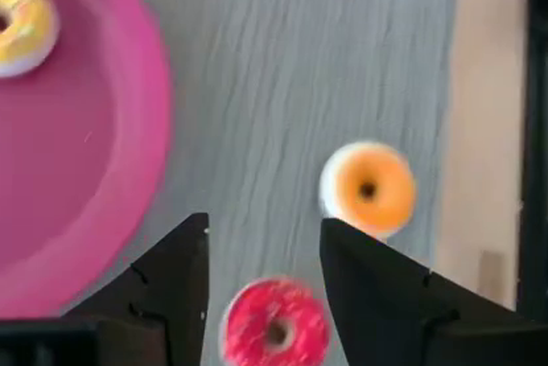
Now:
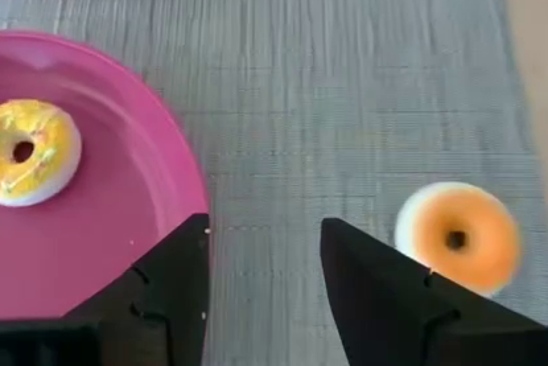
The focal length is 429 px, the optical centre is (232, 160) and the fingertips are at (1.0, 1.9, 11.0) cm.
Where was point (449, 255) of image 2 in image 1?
[360, 203]
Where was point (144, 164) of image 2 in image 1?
[114, 67]
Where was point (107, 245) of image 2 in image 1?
[64, 134]
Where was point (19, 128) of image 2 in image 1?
out of view
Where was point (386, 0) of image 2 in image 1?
out of view
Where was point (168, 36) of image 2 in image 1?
out of view
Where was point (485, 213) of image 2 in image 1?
[394, 171]
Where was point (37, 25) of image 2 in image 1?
out of view
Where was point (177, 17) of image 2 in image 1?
out of view
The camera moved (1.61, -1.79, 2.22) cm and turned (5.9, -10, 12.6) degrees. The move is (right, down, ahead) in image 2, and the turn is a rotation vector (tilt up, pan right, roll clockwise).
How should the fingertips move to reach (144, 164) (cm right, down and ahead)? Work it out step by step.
Same point in image 1: (114, 67)
Lens distortion: small
With the camera's turn undone = (114, 67) rotated by (-5.9, 10, -12.6) degrees = (180, 133)
Parallax in x = 180 - 144 = 36 px
Pixels from centre = 180 - 232 = -52 px
Depth = (focal length · move right - pixels from centre · move ahead) / parallax = (429 · 1.61 - (-52) · 2.22) / 36 = (690.69 - (-115.44)) / 36 = 806.13 / 36 = 22.4 cm
Right of the camera = (x - centre x) · depth / focal length = (144 - 232) · 22.4 / 429 = -4.6 cm
Down from the camera = (y - centre y) · depth / focal length = (164 - 160) · 22.4 / 429 = 0.2 cm
Offset = (right, down, depth) - fingertips = (-4.6, 0.2, 22.4) - (1.0, 1.9, 11.0) = (-5.6, -1.7, 11.4) cm
Between the fingers? no
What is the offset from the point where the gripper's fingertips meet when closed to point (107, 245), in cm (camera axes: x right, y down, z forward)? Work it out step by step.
Same point in image 1: (64, 134)
Lens distortion: small
With the camera's turn undone = (64, 134) rotated by (-5.9, 10, -12.6) degrees = (148, 206)
Parallax in x = 148 - 107 = 41 px
Pixels from centre = 148 - 232 = -84 px
Depth = (focal length · move right - pixels from centre · move ahead) / parallax = (429 · 1.61 - (-84) · 2.22) / 41 = (690.69 - (-186.48)) / 41 = 877.17 / 41 = 21.4 cm
Right of the camera = (x - centre x) · depth / focal length = (107 - 232) · 21.4 / 429 = -6.2 cm
Down from the camera = (y - centre y) · depth / focal length = (245 - 160) · 21.4 / 429 = 4.2 cm
Offset = (right, down, depth) - fingertips = (-6.2, 4.2, 21.4) - (1.0, 1.9, 11.0) = (-7.2, 2.3, 10.4) cm
Between the fingers? no
